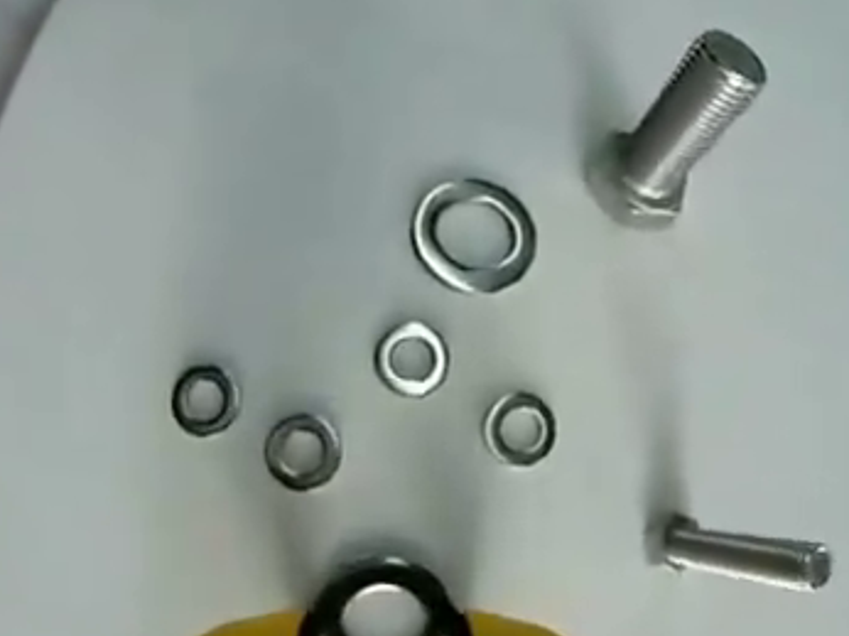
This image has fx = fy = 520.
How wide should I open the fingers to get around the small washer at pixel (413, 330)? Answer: 1.9 centimetres
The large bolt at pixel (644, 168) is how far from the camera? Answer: 11.8 centimetres
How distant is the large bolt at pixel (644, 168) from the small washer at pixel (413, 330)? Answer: 8.0 centimetres
